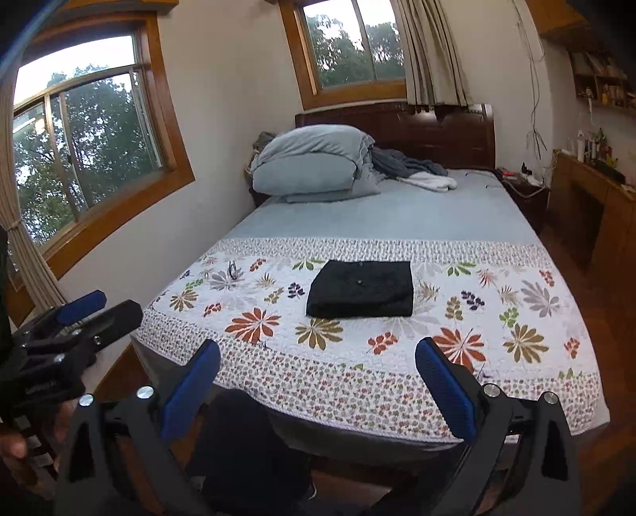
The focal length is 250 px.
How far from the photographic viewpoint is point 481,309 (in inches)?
23.71

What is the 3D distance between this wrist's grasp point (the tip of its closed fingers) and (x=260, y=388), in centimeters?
53.3

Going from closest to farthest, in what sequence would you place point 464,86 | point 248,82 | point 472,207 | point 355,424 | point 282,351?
point 355,424 → point 282,351 → point 472,207 → point 464,86 → point 248,82

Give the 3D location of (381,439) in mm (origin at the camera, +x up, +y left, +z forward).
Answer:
(-371, -138, 430)

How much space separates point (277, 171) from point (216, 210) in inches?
31.84

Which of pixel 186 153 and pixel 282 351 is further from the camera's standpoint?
pixel 186 153

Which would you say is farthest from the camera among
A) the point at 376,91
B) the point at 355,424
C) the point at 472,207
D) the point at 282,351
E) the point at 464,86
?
the point at 376,91

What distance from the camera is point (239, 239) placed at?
130.9 cm

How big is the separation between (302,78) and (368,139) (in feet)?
3.635

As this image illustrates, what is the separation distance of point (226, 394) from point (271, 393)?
115mm

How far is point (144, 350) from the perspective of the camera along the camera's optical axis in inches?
32.05

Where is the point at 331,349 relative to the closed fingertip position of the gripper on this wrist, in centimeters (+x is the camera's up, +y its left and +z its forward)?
(-17.7, -3.5, 50.6)

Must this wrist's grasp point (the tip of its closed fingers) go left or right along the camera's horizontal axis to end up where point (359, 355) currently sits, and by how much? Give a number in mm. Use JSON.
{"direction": "right", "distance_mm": 107}

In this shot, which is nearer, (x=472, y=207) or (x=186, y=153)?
(x=472, y=207)

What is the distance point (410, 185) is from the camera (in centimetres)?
148.0

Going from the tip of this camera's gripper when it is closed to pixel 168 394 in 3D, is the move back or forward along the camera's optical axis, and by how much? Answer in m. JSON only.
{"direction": "back", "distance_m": 0.054}

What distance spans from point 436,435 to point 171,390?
1.731ft

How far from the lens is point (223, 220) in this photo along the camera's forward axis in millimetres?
2052

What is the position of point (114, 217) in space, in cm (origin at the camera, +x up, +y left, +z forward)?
(33.3, 127.6, 110.8)

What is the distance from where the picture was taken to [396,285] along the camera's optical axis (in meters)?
0.708

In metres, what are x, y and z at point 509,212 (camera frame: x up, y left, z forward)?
(0.319, -1.054, 1.013)

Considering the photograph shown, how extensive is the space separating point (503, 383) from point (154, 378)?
4.540 ft

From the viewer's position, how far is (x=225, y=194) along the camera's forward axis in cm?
204.4

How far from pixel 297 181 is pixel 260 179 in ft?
0.901

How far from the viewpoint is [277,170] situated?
1463 mm

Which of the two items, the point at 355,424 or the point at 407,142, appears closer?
the point at 355,424

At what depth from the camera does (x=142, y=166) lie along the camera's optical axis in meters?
1.312
